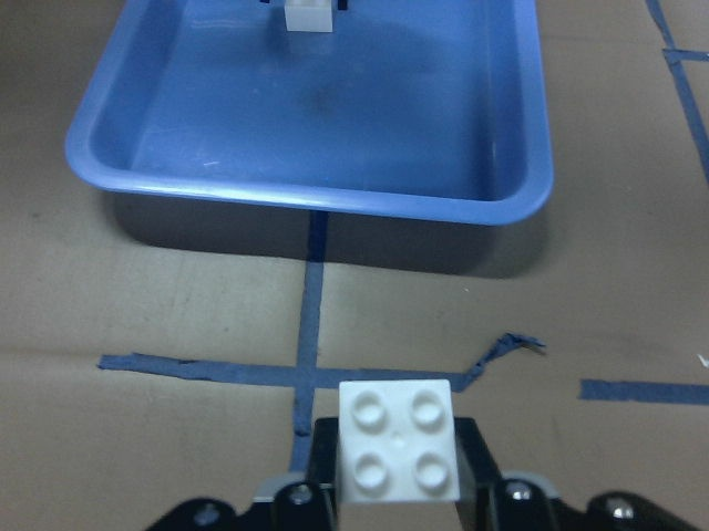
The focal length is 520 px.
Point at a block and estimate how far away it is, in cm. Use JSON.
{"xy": [397, 431], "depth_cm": 14.3}
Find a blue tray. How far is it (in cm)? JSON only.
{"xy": [407, 113], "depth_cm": 33.3}
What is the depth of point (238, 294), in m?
0.27
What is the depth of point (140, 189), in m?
0.26
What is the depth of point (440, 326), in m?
0.27
